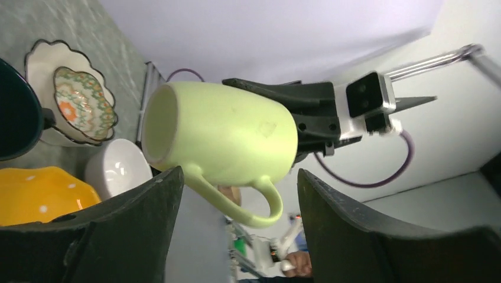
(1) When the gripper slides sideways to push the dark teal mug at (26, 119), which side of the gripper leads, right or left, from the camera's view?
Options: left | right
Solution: left
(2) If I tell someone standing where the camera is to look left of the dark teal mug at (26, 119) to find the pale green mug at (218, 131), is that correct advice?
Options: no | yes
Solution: no
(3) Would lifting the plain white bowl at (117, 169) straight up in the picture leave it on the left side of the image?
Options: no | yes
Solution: yes
